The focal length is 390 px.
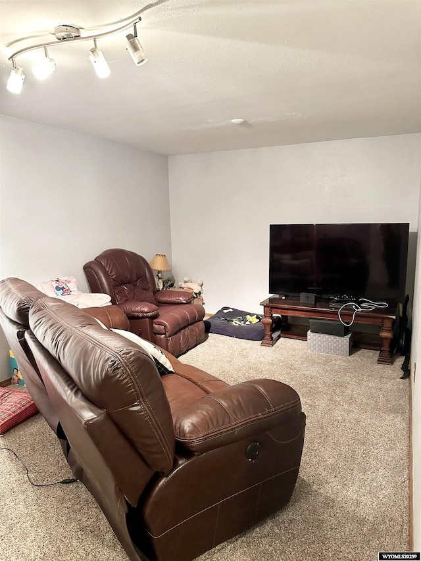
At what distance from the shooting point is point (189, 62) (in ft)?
7.25

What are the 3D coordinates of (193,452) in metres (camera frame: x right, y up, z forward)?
(-0.06, -0.65, 1.46)

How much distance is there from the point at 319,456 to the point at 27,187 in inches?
131

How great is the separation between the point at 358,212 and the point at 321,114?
1.57 metres

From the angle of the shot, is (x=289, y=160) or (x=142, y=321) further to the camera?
(x=289, y=160)

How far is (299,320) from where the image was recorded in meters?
5.13

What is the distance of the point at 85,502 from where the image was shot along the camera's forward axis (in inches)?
80.7

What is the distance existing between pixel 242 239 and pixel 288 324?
132 cm

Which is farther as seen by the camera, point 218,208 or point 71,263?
point 218,208

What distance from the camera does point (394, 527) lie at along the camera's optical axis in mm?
1854

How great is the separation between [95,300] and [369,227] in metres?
2.95

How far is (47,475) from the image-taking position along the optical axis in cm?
226

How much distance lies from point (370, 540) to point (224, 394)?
3.22ft

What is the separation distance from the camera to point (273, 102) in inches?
120

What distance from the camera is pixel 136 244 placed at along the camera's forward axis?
16.8 feet

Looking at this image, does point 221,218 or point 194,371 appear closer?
point 194,371

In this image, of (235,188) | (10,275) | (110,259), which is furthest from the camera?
(235,188)

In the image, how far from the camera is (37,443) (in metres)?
2.58

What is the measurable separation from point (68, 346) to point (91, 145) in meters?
3.49

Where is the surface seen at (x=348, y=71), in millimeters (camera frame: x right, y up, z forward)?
(848, 1282, 2367)

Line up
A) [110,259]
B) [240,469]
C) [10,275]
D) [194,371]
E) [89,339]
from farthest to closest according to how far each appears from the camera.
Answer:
[110,259] → [10,275] → [194,371] → [240,469] → [89,339]

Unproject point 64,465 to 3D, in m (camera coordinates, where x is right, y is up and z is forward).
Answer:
(-0.89, -1.12, 2.35)

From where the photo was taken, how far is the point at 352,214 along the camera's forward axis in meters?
4.61
